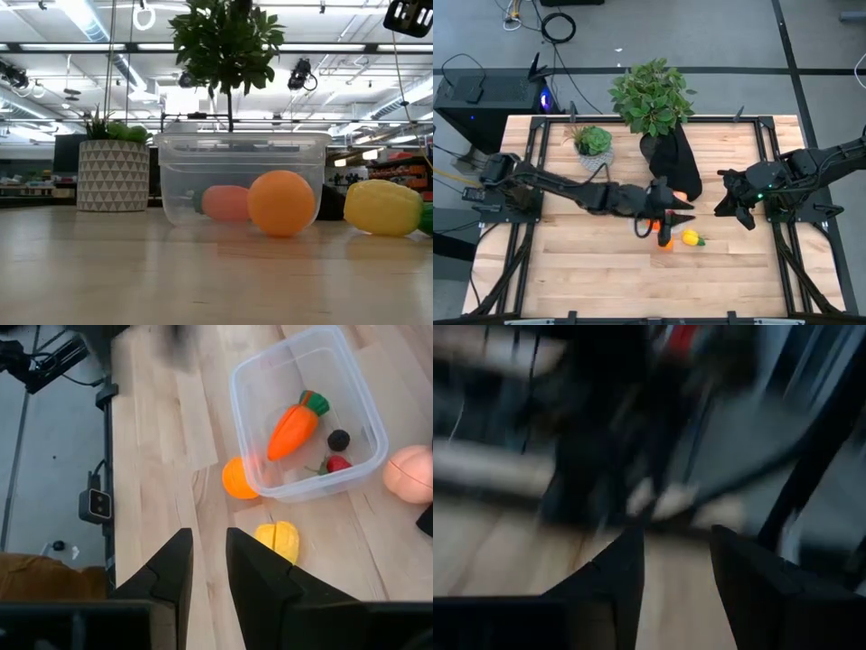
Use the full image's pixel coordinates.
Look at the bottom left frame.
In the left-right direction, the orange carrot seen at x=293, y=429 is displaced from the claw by 113 mm right.
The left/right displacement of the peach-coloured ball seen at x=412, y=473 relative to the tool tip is 189 mm right.
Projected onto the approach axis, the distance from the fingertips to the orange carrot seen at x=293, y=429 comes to 242 mm.
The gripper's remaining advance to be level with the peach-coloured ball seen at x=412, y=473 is 147 mm.
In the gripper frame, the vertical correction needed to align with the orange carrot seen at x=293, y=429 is 4 mm up.
